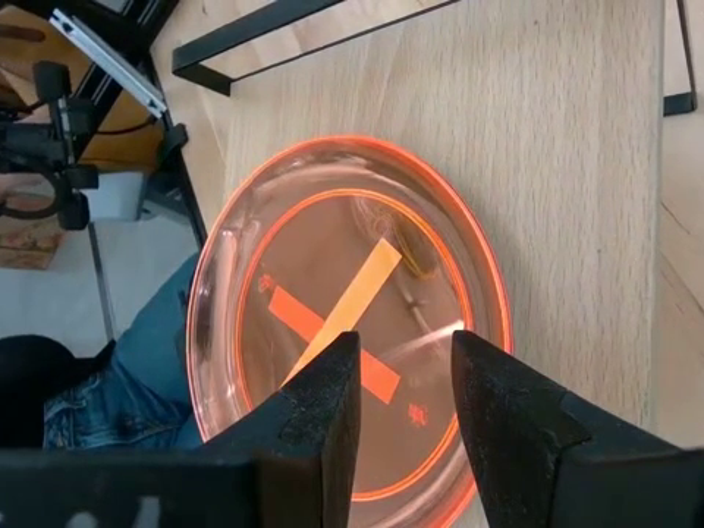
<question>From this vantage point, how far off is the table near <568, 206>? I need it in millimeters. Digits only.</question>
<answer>142</answer>
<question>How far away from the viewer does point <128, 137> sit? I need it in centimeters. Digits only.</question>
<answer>88.5</answer>
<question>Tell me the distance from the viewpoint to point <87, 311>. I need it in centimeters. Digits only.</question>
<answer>253.8</answer>
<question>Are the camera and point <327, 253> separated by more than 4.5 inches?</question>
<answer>yes</answer>
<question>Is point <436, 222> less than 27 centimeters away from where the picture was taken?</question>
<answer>yes</answer>
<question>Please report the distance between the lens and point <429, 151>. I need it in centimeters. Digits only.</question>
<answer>17.4</answer>
